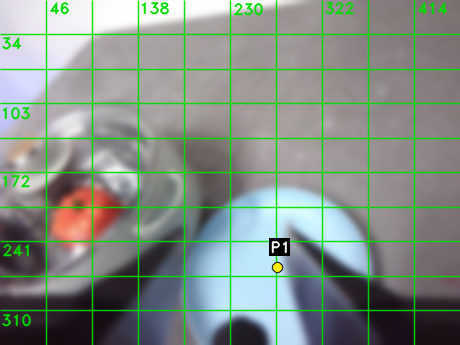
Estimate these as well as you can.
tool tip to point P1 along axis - 183 mm
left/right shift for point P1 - right by 47 mm
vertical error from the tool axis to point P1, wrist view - down by 158 mm
